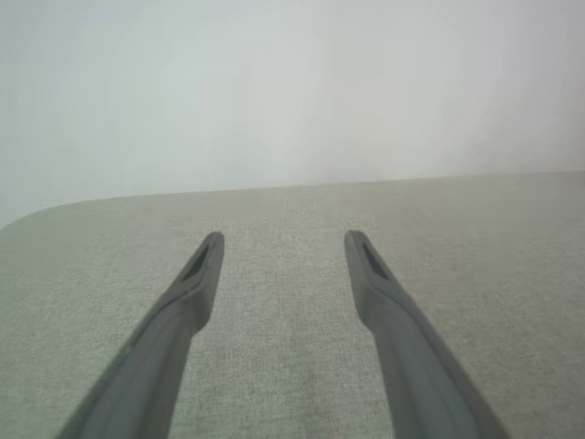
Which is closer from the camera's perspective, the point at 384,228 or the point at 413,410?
the point at 413,410

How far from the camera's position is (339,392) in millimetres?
163

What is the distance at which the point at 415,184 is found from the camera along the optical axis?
16.55 inches

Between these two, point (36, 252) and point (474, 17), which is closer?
point (36, 252)

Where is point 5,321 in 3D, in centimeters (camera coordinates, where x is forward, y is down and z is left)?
(20.9, 7.8, 22.1)

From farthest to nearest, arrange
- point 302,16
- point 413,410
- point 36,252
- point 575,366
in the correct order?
point 302,16, point 36,252, point 575,366, point 413,410

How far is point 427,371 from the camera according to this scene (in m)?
0.063

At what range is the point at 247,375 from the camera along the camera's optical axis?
0.171m

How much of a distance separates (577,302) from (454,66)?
0.465 meters

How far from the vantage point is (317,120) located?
550 mm

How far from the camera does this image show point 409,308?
0.077 meters

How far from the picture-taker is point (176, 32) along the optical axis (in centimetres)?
45.8

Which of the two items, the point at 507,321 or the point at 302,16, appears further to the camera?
the point at 302,16

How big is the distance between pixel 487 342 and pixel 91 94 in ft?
2.022

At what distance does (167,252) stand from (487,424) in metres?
0.270

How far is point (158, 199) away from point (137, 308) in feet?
0.663

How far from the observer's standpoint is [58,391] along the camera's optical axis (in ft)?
0.535

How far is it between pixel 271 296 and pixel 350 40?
1.502 ft

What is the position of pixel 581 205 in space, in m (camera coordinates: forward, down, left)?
(0.359, -0.017, -0.351)

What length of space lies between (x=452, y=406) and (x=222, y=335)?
16.4 cm

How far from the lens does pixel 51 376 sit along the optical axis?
6.72 inches

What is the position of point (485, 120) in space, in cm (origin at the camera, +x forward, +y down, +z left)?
(59.0, -19.3, -37.5)

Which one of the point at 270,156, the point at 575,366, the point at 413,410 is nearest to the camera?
the point at 413,410
